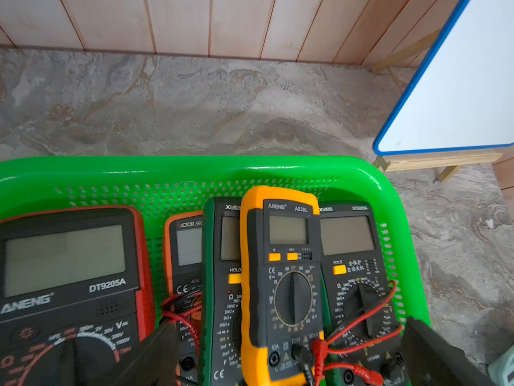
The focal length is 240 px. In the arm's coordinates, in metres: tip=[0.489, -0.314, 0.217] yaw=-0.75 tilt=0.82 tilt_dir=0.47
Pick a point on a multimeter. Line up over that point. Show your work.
Multimeter: pixel (281, 291)
Spot straight below the gripper: (248, 305)
Error right in the picture ≈ 0.023 m
Error up in the picture ≈ 0.009 m
Picture right, in the arm's axes = (cos(yaw), sin(yaw)) = (cos(-0.75), sin(-0.75)) = (0.732, -0.682)
Picture up, in the arm's axes = (-sin(yaw), cos(yaw)) = (0.682, 0.732)
Move = error right × picture right + error up × picture up = 0.023 × (0.732, -0.682) + 0.009 × (0.682, 0.732) = (0.023, -0.009) m
Goal = tip + move = (0.489, -0.314) + (0.023, -0.009) = (0.512, -0.323) m
Length of the move = √(0.023² + (-0.009)²) = 0.025 m
Lined up before moving (within 0.02 m)? 0.025 ≥ 0.02, so no
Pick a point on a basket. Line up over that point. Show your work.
Basket: pixel (175, 172)
Spot straight below the gripper: (248, 305)
Error right in the picture ≈ -0.060 m
Error up in the picture ≈ 0.092 m
Picture right, in the arm's axes = (cos(yaw), sin(yaw)) = (cos(-0.75), sin(-0.75)) = (0.732, -0.682)
Picture up, in the arm's axes = (-sin(yaw), cos(yaw)) = (0.682, 0.732)
Move = error right × picture right + error up × picture up = -0.060 × (0.732, -0.682) + 0.092 × (0.682, 0.732) = (0.019, 0.108) m
Goal = tip + move = (0.489, -0.314) + (0.019, 0.108) = (0.508, -0.206) m
Length of the move = √(0.019² + 0.108²) = 0.110 m
Lined up before moving (within 0.02 m)? 0.110 ≥ 0.02, so no
